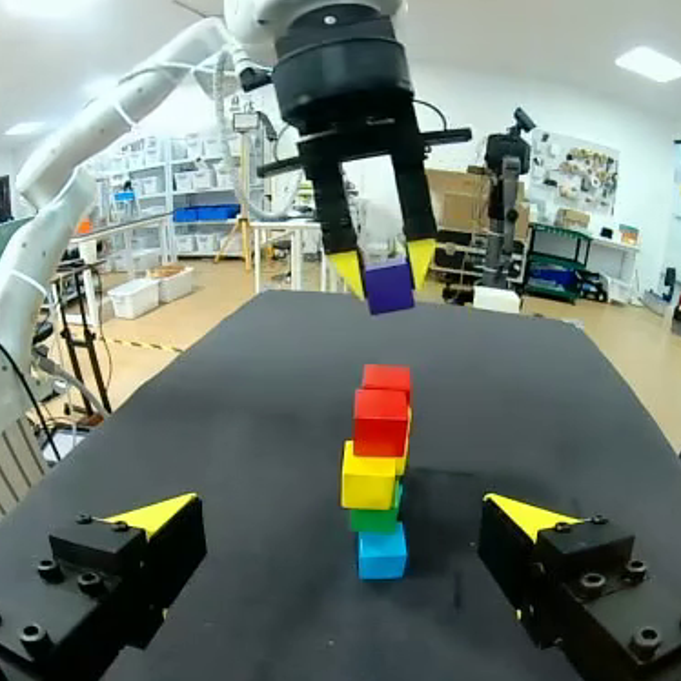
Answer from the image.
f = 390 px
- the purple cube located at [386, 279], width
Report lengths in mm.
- 29 millimeters
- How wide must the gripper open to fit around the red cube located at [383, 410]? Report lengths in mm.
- 29 millimeters
